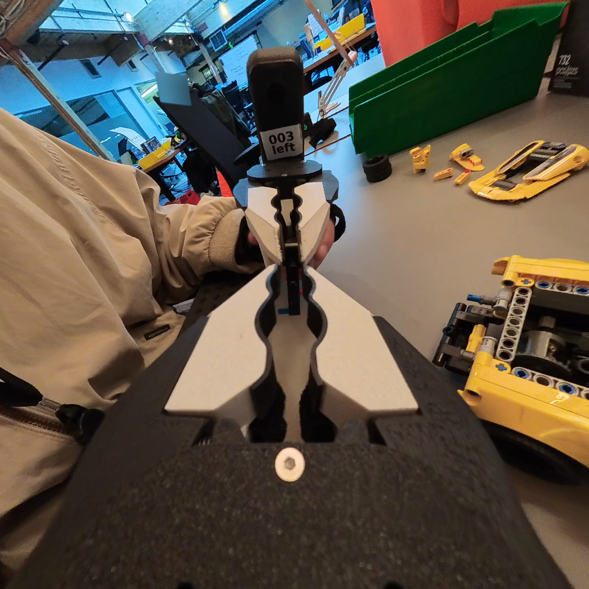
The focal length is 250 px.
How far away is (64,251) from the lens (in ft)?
0.802

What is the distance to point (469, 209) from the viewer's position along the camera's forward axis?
0.953 ft

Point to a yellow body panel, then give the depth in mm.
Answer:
(525, 172), 292 mm

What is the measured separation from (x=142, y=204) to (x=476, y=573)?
42.8 cm

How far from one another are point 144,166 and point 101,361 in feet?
11.740

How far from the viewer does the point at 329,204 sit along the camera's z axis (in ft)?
0.608

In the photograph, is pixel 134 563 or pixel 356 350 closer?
pixel 134 563

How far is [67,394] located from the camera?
0.221 m

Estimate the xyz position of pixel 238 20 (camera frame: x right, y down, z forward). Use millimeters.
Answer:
(-1117, -5431, 4902)

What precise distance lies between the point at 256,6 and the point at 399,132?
6804 millimetres

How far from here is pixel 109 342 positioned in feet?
0.856

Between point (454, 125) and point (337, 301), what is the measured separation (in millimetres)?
511

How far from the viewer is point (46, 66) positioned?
4.445 m

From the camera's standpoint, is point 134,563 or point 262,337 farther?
point 262,337

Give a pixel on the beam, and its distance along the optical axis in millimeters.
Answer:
[293,293], 165 millimeters

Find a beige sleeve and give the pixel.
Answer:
(95, 255)

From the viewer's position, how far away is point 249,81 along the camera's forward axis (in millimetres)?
196

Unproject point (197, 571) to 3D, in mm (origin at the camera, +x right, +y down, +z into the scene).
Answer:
(-15, 42, 38)

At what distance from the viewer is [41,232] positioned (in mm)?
233

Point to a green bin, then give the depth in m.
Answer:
(446, 95), 0.396 m

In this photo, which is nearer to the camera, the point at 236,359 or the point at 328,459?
the point at 328,459
